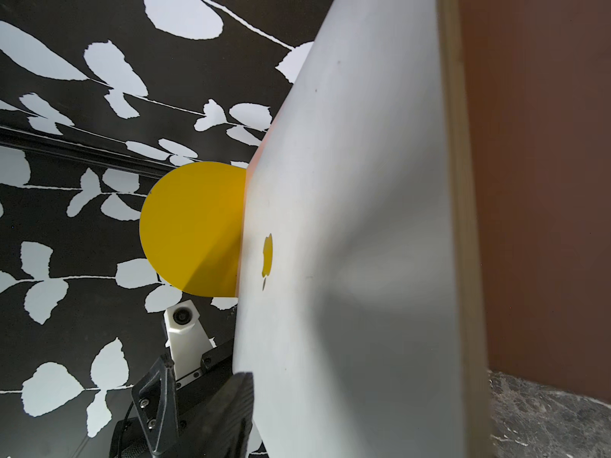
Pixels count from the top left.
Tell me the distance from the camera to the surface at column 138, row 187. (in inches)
about 29 in

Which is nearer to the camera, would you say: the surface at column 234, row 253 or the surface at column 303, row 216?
the surface at column 303, row 216

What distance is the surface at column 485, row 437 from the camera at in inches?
about 2 in

